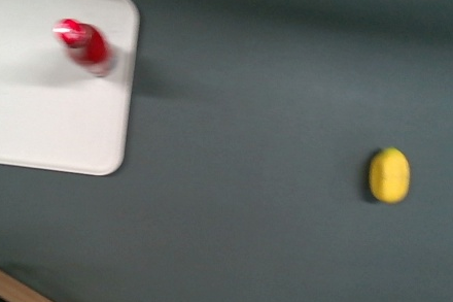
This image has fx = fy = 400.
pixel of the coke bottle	<83, 44>
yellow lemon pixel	<389, 176>
